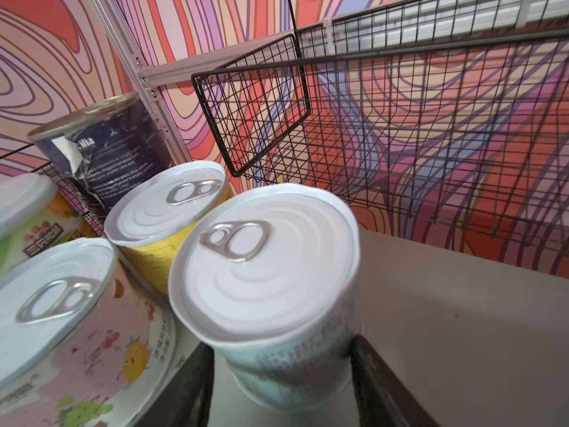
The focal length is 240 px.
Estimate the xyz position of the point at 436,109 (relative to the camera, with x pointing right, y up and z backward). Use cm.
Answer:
(17.1, 11.1, -27.4)

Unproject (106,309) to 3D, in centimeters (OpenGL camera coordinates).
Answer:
(-7.5, -3.8, -9.9)

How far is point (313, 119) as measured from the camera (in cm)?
37.1

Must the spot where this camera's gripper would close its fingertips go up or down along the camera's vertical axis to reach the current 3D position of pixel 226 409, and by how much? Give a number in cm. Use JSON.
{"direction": "down", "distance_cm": 3.5}

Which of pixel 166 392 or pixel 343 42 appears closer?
pixel 166 392

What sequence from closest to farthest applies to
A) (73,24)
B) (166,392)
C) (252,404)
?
(166,392) < (252,404) < (73,24)

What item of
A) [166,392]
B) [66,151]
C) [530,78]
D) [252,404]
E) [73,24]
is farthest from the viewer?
[73,24]

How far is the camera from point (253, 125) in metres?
0.46

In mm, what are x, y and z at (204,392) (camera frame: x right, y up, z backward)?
(-27, -57, -81)

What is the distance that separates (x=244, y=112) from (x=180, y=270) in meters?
0.42

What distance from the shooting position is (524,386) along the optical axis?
0.309ft

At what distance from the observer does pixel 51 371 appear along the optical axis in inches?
3.33

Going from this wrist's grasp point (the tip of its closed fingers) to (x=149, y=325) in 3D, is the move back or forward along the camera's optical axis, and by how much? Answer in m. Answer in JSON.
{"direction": "forward", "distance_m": 0.027}

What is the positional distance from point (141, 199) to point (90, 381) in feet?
0.30

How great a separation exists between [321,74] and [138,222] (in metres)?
0.30

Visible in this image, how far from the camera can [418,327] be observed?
117 millimetres

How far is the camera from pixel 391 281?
0.14 metres

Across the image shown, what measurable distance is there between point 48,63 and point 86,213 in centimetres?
45.4

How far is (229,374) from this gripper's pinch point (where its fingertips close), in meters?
0.04

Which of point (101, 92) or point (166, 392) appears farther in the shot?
point (101, 92)

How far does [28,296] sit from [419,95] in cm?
35.8

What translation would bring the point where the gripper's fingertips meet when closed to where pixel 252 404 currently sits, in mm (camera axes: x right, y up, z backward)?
(-11, -32, -15)

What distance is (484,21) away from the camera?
7.23 inches

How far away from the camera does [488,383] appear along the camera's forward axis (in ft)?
0.32

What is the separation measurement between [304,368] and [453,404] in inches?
2.69

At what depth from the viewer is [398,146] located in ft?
1.06

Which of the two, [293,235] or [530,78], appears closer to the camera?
[293,235]
